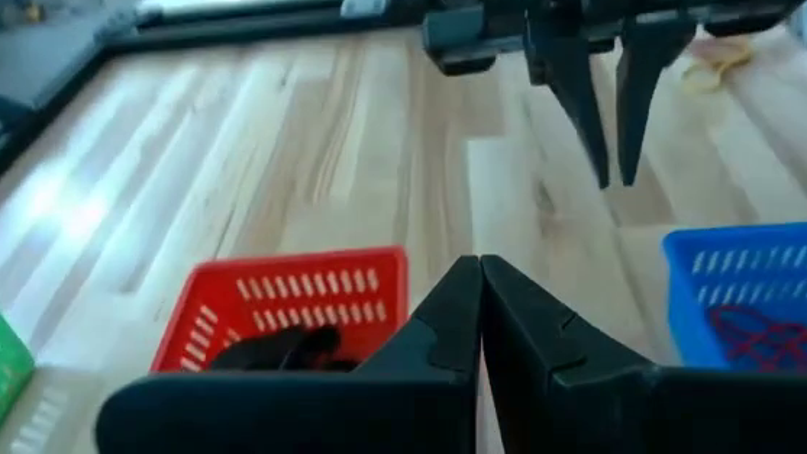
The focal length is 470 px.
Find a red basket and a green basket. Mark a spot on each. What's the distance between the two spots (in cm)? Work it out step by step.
Red basket: pixel (249, 296), depth ~ 25.2 cm
Green basket: pixel (5, 364), depth ~ 25.3 cm
Difference across the image ~ 13.9 cm
Depth difference = 25.3 - 25.2 = 0.1 cm
Straight-line distance = sqrt(difference across the image**2 + depth difference**2) = sqrt(13.9**2 + 0.1**2) = 13.9 cm
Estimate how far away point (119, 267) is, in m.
0.322
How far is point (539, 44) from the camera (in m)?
0.227
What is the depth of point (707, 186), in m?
0.319
